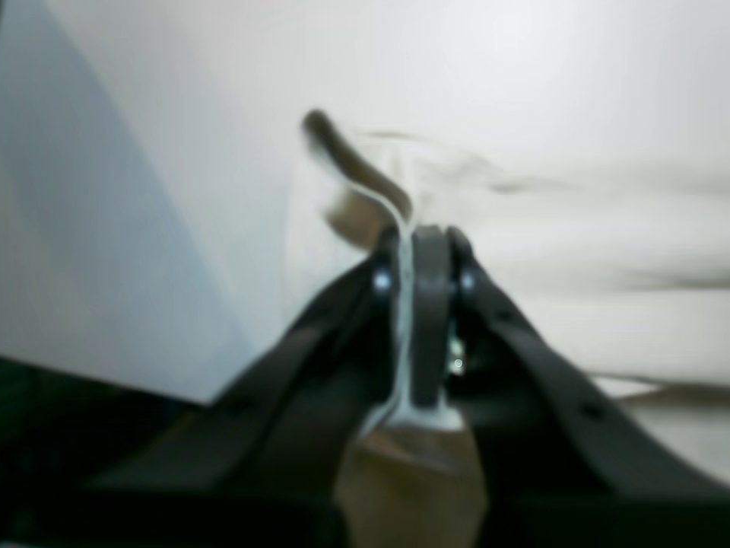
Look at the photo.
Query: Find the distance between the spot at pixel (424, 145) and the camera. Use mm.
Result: about 147 millimetres
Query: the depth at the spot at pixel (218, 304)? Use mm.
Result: about 191 millimetres
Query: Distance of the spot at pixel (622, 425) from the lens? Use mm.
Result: about 58 millimetres
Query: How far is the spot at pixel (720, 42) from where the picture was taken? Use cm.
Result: about 12.1 centimetres
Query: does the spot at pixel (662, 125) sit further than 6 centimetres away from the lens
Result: yes
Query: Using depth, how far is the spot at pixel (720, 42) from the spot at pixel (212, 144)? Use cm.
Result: about 18.9 centimetres
